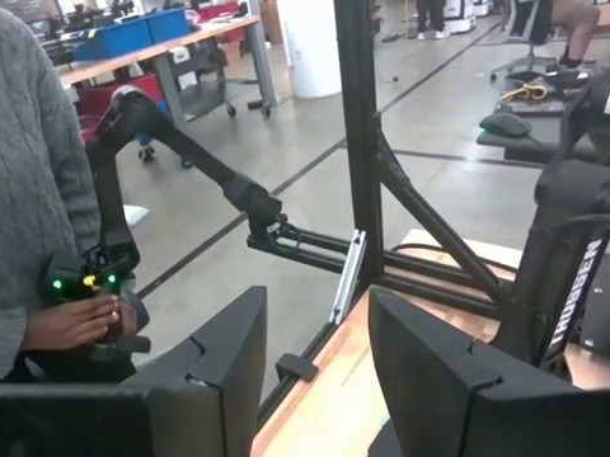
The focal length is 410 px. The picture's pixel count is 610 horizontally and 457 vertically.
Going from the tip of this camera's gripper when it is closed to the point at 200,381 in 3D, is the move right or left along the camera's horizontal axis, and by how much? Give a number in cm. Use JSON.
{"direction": "left", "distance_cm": 1.9}

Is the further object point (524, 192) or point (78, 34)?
point (78, 34)

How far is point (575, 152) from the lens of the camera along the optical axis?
33.5 centimetres

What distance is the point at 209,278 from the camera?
218.4 cm

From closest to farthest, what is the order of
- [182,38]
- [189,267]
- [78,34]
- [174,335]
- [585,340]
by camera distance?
[585,340], [174,335], [189,267], [78,34], [182,38]

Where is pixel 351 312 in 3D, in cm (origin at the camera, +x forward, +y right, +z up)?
(66.7, 7.3, -13.6)

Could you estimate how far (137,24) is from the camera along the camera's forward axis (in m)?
2.952

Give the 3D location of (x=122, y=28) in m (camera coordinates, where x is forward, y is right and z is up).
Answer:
(2.856, -1.309, 1.436)

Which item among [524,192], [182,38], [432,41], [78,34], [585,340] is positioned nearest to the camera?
[585,340]

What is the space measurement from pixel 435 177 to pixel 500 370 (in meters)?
2.995

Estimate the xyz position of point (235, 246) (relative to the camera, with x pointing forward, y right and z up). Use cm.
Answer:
(241.8, -41.3, -10.9)

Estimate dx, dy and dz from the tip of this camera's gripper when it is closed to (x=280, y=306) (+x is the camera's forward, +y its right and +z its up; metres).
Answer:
(1.814, -0.123, -0.347)

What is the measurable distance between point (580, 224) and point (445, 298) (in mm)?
378

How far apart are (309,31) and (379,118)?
4.124m

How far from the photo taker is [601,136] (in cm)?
31.4

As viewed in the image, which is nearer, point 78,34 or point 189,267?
point 189,267

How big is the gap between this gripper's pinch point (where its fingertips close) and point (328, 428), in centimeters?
45.6

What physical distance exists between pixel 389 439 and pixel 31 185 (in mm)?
471

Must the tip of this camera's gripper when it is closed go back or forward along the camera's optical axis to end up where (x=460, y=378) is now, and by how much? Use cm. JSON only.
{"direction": "back", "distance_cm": 4.6}

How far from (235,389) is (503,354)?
0.045m

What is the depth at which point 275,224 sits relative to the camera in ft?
2.729

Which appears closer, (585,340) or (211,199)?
(585,340)

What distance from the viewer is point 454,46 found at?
5.444 meters

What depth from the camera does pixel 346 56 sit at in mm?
518

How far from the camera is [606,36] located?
3.749 m

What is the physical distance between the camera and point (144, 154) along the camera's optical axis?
12.378ft

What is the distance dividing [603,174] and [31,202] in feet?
1.839
